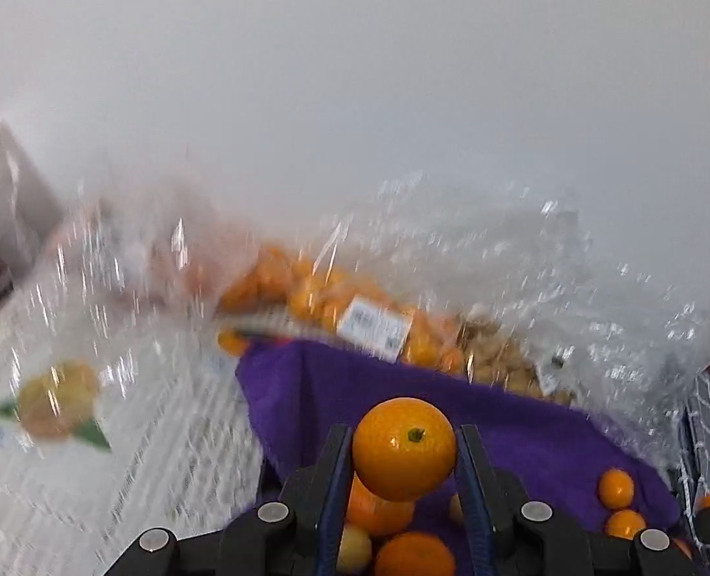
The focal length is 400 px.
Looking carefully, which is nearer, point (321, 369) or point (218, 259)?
point (321, 369)

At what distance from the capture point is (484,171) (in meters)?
0.404

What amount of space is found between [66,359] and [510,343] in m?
0.366

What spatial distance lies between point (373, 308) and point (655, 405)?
30.5 centimetres

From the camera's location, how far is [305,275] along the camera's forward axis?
1.192 feet

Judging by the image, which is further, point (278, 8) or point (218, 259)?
point (278, 8)

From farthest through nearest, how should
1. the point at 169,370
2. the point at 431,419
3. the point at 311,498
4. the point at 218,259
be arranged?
the point at 218,259
the point at 169,370
the point at 431,419
the point at 311,498

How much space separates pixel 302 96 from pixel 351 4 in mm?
111

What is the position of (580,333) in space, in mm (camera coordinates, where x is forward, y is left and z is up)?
(346, -221, -41)

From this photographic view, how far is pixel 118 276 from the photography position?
23.9cm

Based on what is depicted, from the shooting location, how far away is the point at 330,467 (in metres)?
0.092

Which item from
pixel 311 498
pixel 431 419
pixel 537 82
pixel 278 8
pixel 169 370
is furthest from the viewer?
pixel 537 82

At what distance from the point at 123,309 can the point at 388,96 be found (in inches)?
12.16

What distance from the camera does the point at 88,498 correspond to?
0.497 ft

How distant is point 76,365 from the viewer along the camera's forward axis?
0.674 ft

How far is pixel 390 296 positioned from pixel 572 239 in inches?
8.74

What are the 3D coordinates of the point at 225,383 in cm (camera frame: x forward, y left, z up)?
(26.3, 9.1, -6.4)

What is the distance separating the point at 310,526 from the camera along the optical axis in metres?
0.070

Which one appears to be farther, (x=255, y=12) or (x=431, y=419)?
(x=255, y=12)

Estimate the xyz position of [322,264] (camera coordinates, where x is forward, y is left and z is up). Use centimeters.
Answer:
(36.3, 3.0, 2.2)

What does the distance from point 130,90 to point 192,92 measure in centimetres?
8.3

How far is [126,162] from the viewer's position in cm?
39.5

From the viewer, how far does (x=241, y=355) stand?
29.2 cm
